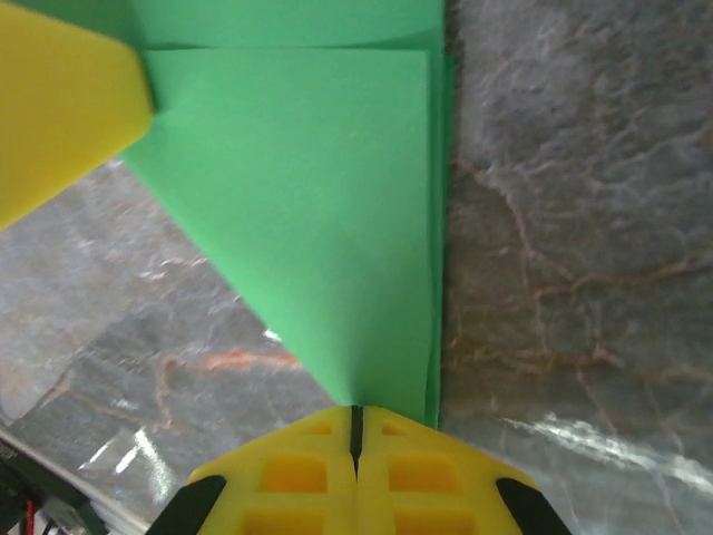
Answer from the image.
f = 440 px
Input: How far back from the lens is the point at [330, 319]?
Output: 0.089 metres
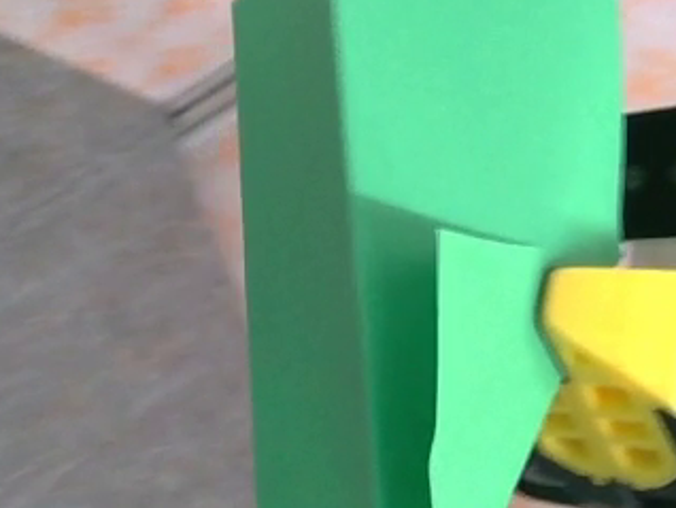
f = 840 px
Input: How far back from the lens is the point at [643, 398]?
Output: 0.190 metres
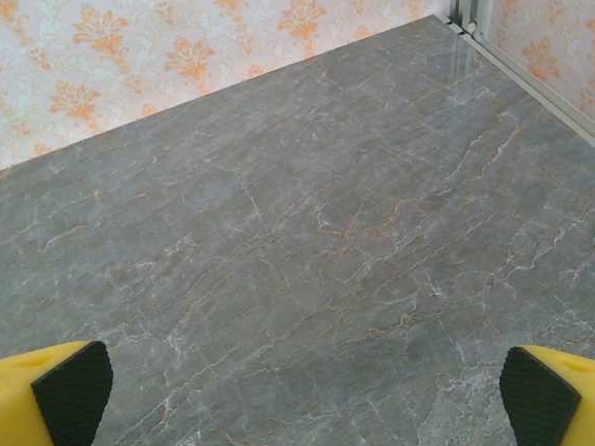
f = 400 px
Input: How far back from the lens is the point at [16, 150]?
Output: 0.492 metres
